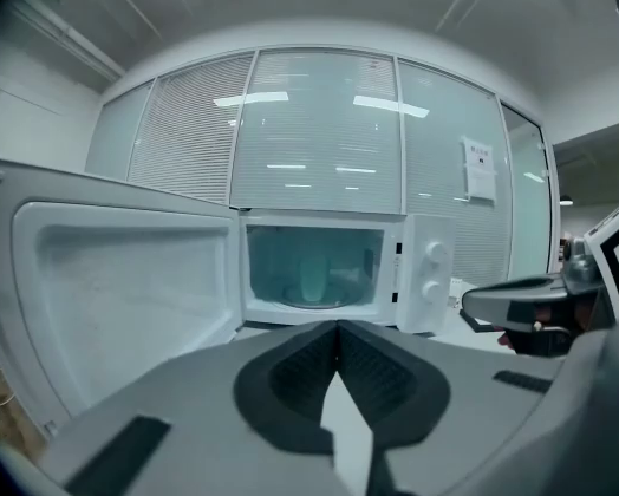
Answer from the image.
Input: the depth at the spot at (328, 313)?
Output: roughly 364 mm
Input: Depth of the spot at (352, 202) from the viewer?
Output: roughly 994 mm
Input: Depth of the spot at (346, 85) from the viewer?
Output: roughly 918 mm
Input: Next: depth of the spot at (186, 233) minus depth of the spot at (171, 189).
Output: roughly -881 mm
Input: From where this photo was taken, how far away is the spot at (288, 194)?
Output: roughly 1022 mm
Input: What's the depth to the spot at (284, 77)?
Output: roughly 949 mm
